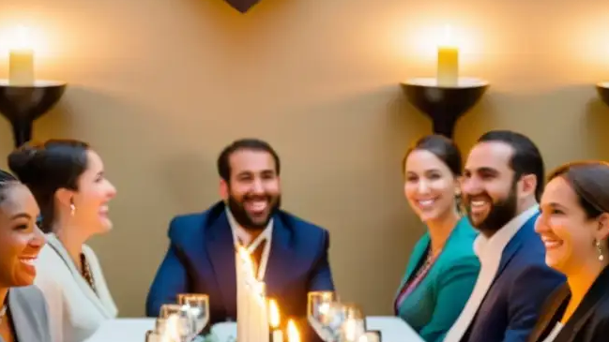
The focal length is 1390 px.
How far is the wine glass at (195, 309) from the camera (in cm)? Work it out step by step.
Edges: (195, 293), (195, 334)
Actual size ≈ 11.2 cm
Size in pixels = 334 − 293 = 41 px
Distance = focal length × actual size / size in pixels = 1390 × 11.2 / 41 = 379.7 cm
